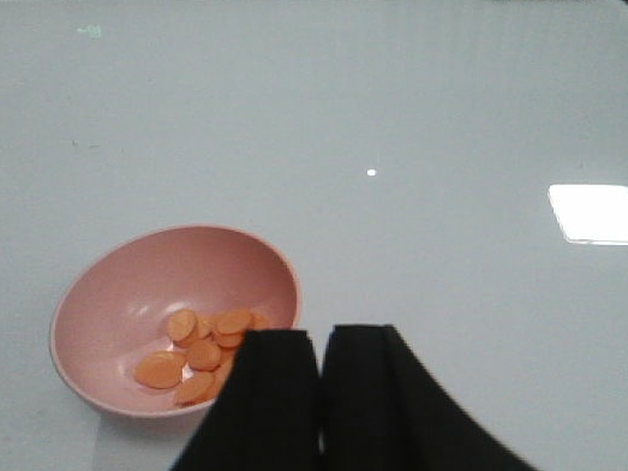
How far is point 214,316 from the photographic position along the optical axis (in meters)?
0.37

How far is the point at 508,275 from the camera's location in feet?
1.36

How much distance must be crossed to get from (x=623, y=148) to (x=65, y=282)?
47.6cm

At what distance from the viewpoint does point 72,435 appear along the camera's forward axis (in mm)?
334

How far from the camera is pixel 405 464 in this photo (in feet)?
0.27

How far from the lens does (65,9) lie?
0.82 metres

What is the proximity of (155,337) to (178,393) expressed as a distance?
1.90 inches

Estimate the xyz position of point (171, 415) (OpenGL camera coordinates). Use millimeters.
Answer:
(-65, -82, -274)

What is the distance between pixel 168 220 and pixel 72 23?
18.16 inches

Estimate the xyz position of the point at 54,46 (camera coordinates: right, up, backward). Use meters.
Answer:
(-0.321, 0.234, -0.724)

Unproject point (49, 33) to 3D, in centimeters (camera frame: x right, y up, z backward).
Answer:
(-34.2, 26.2, -75.8)

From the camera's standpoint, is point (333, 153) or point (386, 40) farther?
point (386, 40)

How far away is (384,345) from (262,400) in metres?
0.03

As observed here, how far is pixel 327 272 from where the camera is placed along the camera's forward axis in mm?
421

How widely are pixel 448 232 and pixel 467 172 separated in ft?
0.27

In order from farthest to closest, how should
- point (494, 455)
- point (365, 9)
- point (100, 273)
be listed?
point (365, 9), point (100, 273), point (494, 455)

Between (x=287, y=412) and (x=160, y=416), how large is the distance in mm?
204

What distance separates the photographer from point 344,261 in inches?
16.91

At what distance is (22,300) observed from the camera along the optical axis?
0.41 metres

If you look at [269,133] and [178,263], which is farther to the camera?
[269,133]

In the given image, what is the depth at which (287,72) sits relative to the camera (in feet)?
2.14

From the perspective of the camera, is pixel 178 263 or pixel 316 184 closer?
pixel 178 263

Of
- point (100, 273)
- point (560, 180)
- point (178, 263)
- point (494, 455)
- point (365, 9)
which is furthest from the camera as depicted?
point (365, 9)
